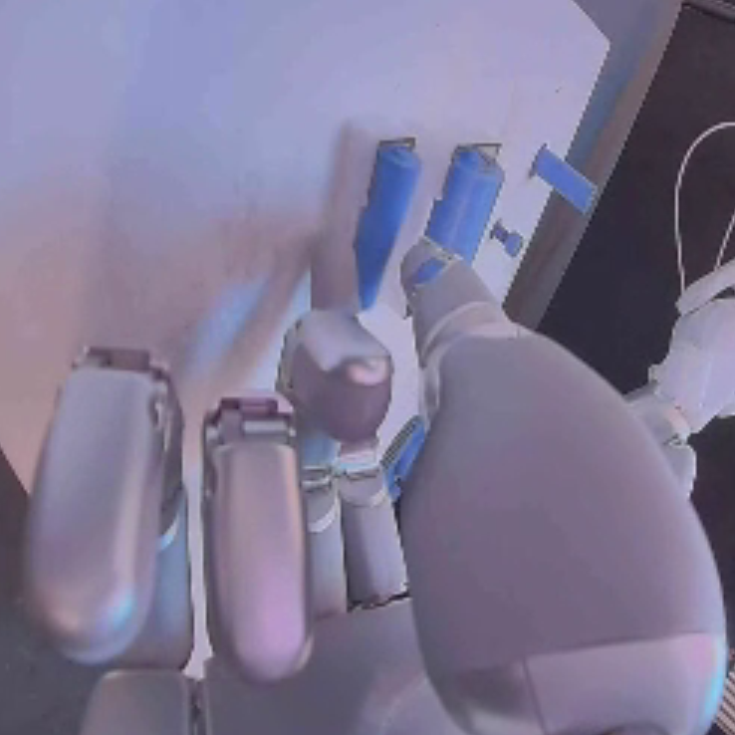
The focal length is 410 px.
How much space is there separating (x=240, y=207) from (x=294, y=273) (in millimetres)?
34

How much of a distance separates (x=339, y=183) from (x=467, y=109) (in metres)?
0.074

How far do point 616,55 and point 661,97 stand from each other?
0.376 meters

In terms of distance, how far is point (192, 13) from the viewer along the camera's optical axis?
68mm

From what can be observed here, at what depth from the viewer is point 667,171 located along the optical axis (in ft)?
1.798

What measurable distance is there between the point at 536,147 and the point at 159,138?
0.240m

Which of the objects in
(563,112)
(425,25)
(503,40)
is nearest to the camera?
(425,25)

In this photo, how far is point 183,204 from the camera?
0.091 m

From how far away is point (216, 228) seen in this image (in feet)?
0.337

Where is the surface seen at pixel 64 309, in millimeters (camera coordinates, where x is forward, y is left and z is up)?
(79, 70, 10)

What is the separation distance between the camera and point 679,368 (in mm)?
301

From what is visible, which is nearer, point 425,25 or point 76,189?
point 76,189

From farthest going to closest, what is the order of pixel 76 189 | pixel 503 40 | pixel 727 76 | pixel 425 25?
pixel 727 76, pixel 503 40, pixel 425 25, pixel 76 189

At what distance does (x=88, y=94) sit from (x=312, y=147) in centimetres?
6.5

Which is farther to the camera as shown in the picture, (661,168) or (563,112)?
(661,168)

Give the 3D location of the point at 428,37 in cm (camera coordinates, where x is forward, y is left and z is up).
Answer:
(12.1, -1.9, 9.1)

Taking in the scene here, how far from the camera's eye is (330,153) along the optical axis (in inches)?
4.69

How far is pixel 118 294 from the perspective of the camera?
89 millimetres

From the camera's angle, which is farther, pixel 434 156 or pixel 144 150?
pixel 434 156

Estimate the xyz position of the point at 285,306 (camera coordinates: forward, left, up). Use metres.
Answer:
(0.141, 0.029, 0.017)

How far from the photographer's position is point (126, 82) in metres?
0.066

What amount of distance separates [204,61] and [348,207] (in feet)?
0.231

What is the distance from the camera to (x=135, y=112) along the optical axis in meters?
0.071
